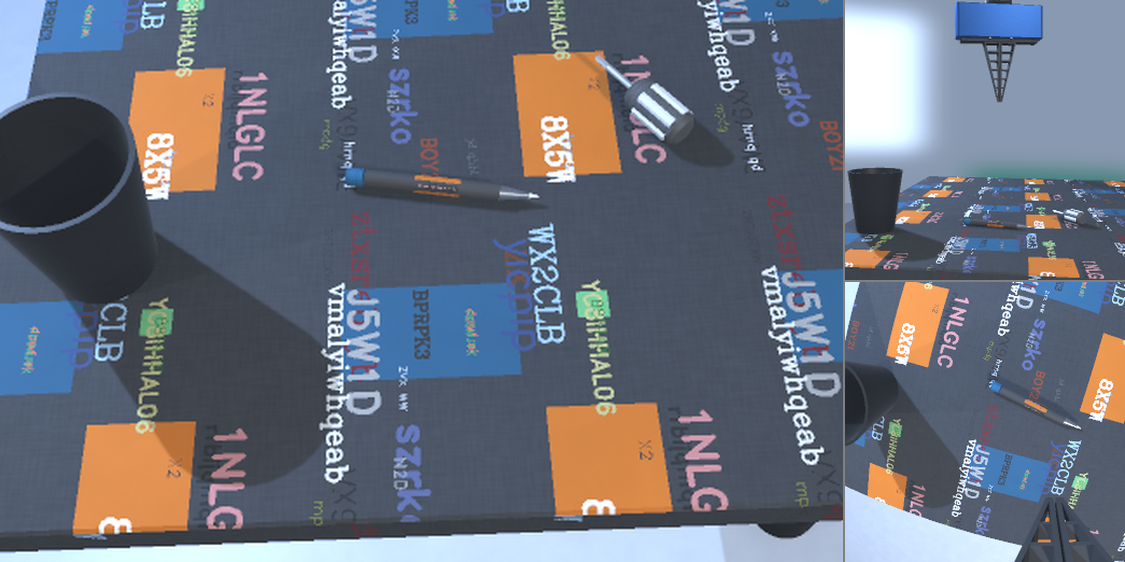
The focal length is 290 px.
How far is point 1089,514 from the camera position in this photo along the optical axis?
338 mm

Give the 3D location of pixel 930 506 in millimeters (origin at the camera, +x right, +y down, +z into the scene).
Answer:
(-73, 111, 366)

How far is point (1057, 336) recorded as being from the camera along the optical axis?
0.952ft

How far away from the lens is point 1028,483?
338 mm

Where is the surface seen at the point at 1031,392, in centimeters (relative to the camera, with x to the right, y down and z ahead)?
(5.1, -3.2, 31.0)

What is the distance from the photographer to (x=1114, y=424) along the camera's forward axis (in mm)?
305

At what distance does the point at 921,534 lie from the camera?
152.7 cm

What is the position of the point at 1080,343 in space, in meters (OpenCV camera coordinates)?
(0.102, -0.083, 0.289)

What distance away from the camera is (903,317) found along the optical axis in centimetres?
31.0

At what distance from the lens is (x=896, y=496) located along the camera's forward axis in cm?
37.1

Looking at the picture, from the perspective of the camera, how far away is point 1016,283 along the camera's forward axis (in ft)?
0.93

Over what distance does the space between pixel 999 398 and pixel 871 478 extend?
8.17 inches

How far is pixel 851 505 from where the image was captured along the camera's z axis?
1.56 m
